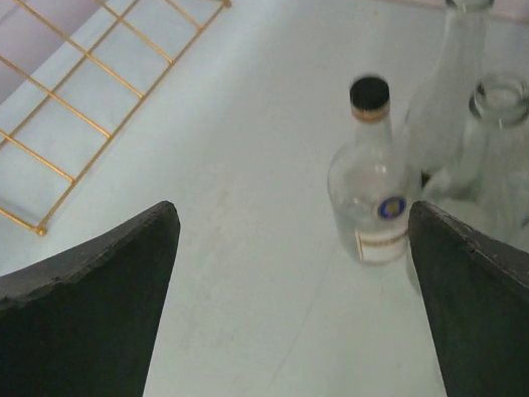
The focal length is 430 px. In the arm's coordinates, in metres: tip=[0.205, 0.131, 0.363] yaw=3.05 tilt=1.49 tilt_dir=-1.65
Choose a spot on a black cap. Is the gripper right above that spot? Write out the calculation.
Black cap: at (370, 90)
Going straight down, the gripper lands at: (359, 370)
Error right in the image ≈ 0.038 m
Error up in the image ≈ 0.143 m
Image right, in the arm's axes = (cos(yaw), sin(yaw)) = (cos(3.05), sin(3.05)) = (-0.996, 0.091)
Image up, in the arm's axes = (-sin(yaw), cos(yaw)) = (-0.091, -0.996)
Move = error right × image right + error up × image up = 0.038 × (-0.996, 0.091) + 0.143 × (-0.091, -0.996) = (-0.051, -0.139) m
New position = tip + move = (0.205, 0.131) + (-0.051, -0.139) = (0.154, -0.008) m
Distance to move = √((-0.051)² + (-0.139)²) = 0.148 m
Lined up (within 0.02 m)? 0.148 ≥ 0.02, so no
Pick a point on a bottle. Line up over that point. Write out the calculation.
Bottle: at (373, 181)
Going straight down, the gripper lands at: (359, 370)
Error right in the image ≈ 0.033 m
Error up in the image ≈ 0.118 m
Image right, in the arm's axes = (cos(yaw), sin(yaw)) = (cos(3.05), sin(3.05)) = (-0.996, 0.091)
Image up, in the arm's axes = (-sin(yaw), cos(yaw)) = (-0.091, -0.996)
Move = error right × image right + error up × image up = 0.033 × (-0.996, 0.091) + 0.118 × (-0.091, -0.996) = (-0.044, -0.115) m
New position = tip + move = (0.205, 0.131) + (-0.044, -0.115) = (0.161, 0.016) m
Distance to move = √((-0.044)² + (-0.115)²) = 0.123 m
Already lined up (within 0.02 m)? 0.123 ≥ 0.02, so no
